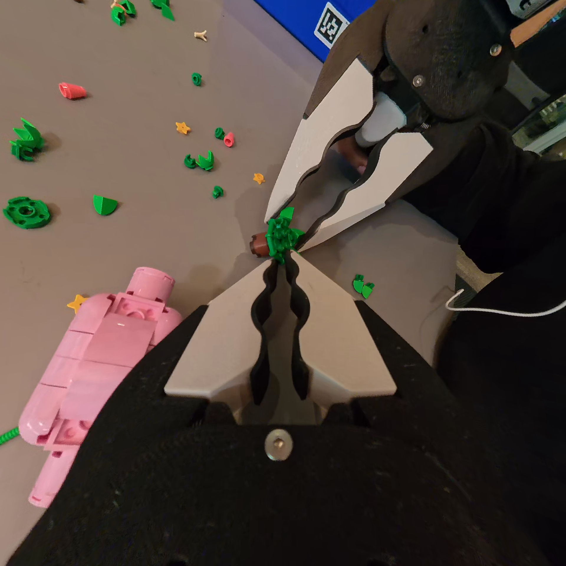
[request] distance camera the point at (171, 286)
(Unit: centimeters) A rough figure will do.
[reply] 10 centimetres
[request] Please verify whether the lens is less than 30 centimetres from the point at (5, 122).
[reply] yep
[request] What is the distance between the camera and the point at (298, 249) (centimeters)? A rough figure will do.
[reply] 16 centimetres
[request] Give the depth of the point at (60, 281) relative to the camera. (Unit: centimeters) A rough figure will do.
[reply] 12 centimetres
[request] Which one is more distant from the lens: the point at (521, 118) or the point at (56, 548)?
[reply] the point at (521, 118)
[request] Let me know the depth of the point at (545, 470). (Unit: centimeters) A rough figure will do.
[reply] 13 centimetres
